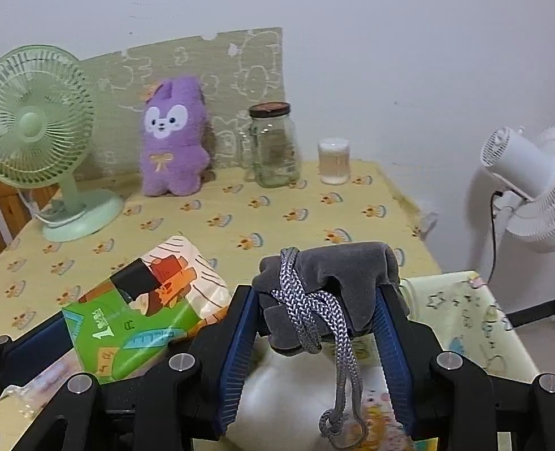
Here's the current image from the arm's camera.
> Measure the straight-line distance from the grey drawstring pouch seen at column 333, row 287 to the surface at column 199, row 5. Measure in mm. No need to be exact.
~646mm.
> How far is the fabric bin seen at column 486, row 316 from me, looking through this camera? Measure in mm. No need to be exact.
~195mm.
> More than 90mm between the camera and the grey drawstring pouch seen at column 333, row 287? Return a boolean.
True
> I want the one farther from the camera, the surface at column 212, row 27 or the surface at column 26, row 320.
The surface at column 212, row 27.
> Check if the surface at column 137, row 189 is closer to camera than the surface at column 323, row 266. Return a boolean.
False
